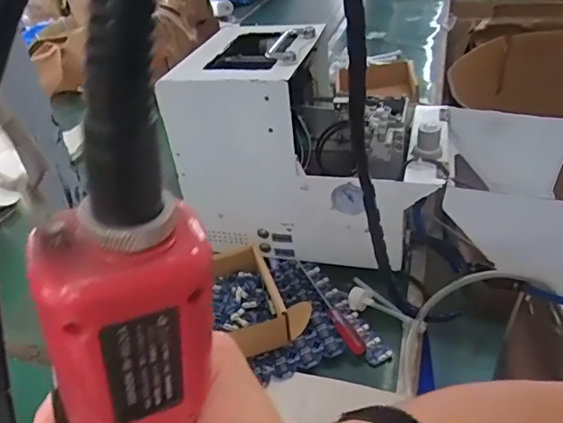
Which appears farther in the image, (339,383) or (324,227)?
(324,227)

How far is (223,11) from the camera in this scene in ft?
5.48

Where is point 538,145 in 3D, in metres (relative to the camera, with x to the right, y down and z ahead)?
(0.397, -0.102, 0.761)

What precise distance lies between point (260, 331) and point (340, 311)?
0.11m

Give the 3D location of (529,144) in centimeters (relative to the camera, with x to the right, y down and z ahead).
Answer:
(38.0, -10.3, 75.8)

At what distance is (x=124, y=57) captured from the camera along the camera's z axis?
9.4 cm

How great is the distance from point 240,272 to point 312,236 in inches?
4.18

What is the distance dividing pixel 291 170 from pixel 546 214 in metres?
0.29

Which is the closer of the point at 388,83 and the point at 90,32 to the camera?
the point at 90,32

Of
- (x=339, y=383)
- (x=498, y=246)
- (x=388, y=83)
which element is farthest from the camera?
(x=388, y=83)

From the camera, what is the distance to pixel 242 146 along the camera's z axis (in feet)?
1.98

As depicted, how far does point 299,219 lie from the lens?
2.123ft

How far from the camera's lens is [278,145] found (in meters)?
0.59

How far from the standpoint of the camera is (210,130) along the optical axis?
0.60 metres

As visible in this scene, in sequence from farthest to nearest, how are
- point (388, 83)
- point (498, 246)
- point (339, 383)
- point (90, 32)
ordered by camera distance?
point (388, 83) → point (498, 246) → point (339, 383) → point (90, 32)

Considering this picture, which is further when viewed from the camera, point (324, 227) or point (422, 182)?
point (324, 227)

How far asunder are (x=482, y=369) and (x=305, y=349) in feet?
3.42

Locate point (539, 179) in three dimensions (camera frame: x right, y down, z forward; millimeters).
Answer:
(438, -54, 837)

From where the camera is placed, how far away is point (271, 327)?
553 millimetres

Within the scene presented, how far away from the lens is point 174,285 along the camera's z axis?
110 millimetres

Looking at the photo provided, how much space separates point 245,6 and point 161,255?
5.839ft

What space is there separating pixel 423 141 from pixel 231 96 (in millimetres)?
237

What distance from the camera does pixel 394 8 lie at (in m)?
1.87
